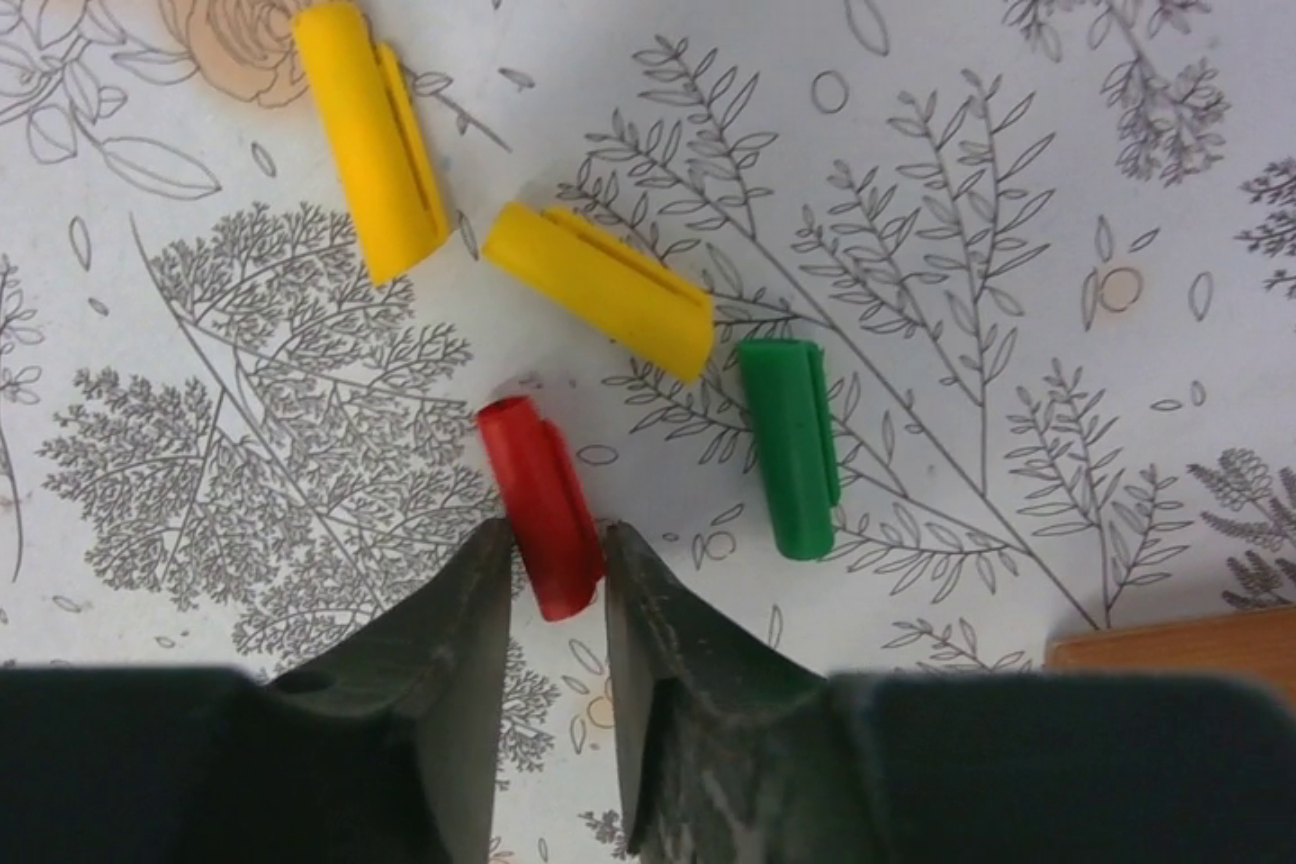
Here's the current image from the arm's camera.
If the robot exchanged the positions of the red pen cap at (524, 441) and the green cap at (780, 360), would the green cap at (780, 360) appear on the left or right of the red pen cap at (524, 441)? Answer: left
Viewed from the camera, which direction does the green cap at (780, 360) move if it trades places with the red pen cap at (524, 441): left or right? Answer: left
